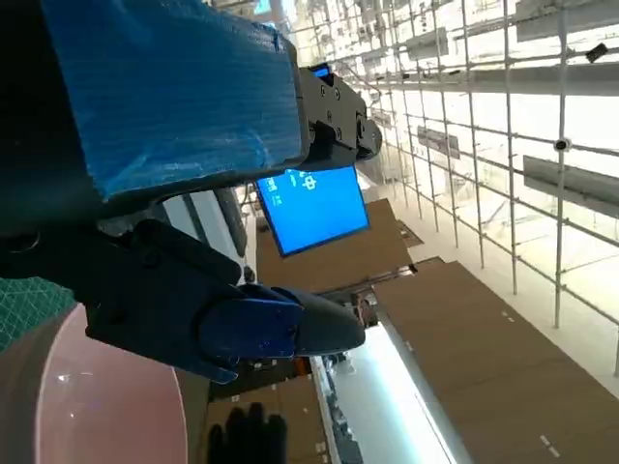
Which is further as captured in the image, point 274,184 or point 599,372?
point 599,372

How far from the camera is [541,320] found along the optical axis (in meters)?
3.180

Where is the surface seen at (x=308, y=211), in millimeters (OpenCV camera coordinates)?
(-1, -81, 1331)

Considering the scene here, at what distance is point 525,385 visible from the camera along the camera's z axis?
2227mm

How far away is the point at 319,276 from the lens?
12.634ft

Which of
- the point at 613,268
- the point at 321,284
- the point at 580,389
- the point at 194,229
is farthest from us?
the point at 321,284

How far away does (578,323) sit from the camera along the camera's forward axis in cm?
298.7

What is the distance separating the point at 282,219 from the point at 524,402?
6.080ft

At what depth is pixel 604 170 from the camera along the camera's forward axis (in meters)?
2.699

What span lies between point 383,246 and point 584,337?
185.6cm

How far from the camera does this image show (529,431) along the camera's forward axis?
1.992m

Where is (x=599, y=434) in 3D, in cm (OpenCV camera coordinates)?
(146.9, 101.2, 190.2)

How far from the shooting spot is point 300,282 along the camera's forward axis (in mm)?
3825

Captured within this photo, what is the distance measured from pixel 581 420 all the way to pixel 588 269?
4.940 ft

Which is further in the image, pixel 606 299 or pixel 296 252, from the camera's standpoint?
pixel 606 299

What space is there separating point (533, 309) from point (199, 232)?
3239 millimetres

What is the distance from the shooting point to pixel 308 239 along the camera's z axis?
136.5 cm

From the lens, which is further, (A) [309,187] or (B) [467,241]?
(B) [467,241]

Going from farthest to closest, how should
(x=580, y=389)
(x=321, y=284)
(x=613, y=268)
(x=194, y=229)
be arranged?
(x=321, y=284)
(x=613, y=268)
(x=580, y=389)
(x=194, y=229)

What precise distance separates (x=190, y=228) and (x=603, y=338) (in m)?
3.161

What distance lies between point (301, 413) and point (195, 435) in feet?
2.222

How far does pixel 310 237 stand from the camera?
1.364 meters

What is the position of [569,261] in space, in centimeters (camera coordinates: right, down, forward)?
(222.1, 23.1, 319.9)
